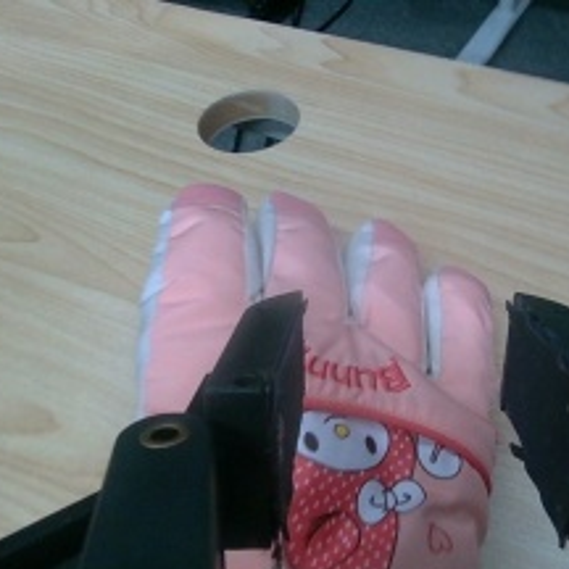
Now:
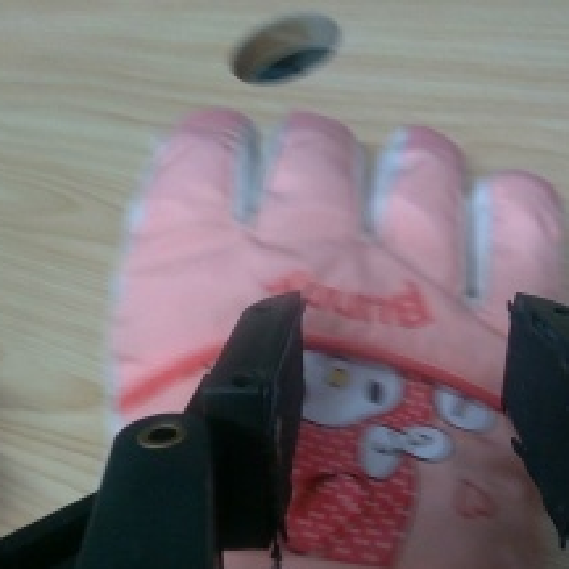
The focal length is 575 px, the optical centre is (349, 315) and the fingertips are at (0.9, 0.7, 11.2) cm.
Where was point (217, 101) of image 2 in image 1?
[184, 160]
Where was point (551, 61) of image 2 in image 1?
[470, 178]
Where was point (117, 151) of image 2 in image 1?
[81, 190]
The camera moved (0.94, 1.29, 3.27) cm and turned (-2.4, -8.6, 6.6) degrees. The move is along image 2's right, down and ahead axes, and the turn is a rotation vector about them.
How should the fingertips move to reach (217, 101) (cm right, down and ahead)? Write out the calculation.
Same point in image 1: (184, 160)
Lens distortion: small
Without the rotation = (184, 160) rotated by (2.4, 8.6, -6.6) degrees = (255, 154)
Disparity in y = 154 − 101 = 53 px
Pixels from centre = 154 − 315 = -161 px
Depth = (focal length × move down − pixels from centre × move ahead) / disparity = (575 × 1.29 − (-161) × 3.27) / 53 = (741.75 − (-526.47)) / 53 = 1268.22 / 53 = 23.9 cm
Right of the camera = (x − centre x) × depth / focal length = (217 − 349) × 23.9 / 575 = -5.5 cm
Down from the camera = (y − centre y) × depth / focal length = (101 − 315) × 23.9 / 575 = -8.9 cm
From the fingertips = (right, down, depth) − fingertips = (-5.5, -8.9, 23.9) − (0.9, 0.7, 11.2) = (-6.4, -9.6, 12.7) cm
Would closing now pinch that exact spot? no
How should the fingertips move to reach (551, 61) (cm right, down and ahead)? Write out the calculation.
Same point in image 1: (470, 178)
Lens distortion: small
Without the rotation = (470, 178) rotated by (2.4, 8.6, -6.6) degrees = (546, 127)
Disparity in y = 127 − 61 = 66 px
Pixels from centre = 127 − 315 = -188 px
Depth = (focal length × move down − pixels from centre × move ahead) / disparity = (575 × 1.29 − (-188) × 3.27) / 66 = (741.75 − (-614.76)) / 66 = 1356.51 / 66 = 20.6 cm
Right of the camera = (x − centre x) × depth / focal length = (551 − 349) × 20.6 / 575 = 7.2 cm
Down from the camera = (y − centre y) × depth / focal length = (61 − 315) × 20.6 / 575 = -9.1 cm
From the fingertips = (right, down, depth) − fingertips = (7.2, -9.1, 20.6) − (0.9, 0.7, 11.2) = (6.3, -9.8, 9.4) cm
Would closing now pinch that exact spot? no
